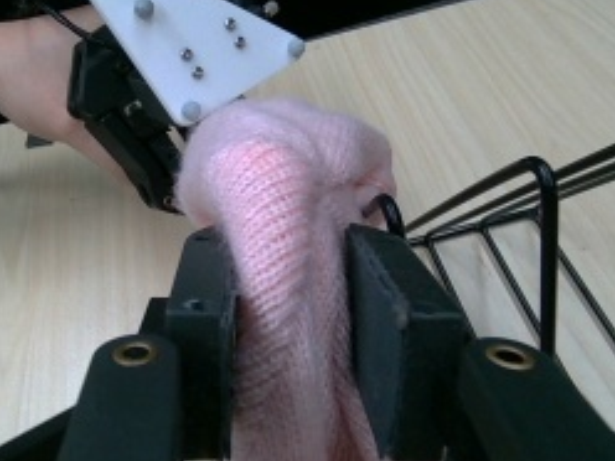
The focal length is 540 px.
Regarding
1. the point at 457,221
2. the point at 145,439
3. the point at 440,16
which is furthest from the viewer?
the point at 440,16

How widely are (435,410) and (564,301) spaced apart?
0.792 feet

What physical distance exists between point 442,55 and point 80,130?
0.900ft

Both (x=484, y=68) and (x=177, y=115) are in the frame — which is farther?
(x=484, y=68)

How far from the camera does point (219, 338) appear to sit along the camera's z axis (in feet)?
0.241

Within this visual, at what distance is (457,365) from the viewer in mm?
76

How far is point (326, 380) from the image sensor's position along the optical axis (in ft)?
0.299

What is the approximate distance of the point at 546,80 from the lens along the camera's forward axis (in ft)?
1.268

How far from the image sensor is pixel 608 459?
5.6cm

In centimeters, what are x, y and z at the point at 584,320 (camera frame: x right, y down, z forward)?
(13.6, 4.5, 28.7)

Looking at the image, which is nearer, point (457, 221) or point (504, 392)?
point (504, 392)

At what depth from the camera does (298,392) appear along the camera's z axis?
0.087 m

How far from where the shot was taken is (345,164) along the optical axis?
0.122 m

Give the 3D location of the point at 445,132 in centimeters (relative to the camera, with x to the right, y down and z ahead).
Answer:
(8.7, -6.3, 36.2)

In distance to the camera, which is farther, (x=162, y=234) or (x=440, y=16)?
(x=440, y=16)

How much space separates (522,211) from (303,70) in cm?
18.7

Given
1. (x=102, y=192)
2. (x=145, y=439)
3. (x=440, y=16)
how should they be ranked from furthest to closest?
(x=440, y=16) > (x=102, y=192) > (x=145, y=439)

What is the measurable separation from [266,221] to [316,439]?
0.037 metres

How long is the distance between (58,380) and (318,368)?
243mm

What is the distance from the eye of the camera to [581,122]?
363mm

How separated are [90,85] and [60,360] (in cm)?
16.1

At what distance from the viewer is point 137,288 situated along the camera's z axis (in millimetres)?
311

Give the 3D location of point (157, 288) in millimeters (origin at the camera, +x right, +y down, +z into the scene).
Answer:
(-89, 34, 310)
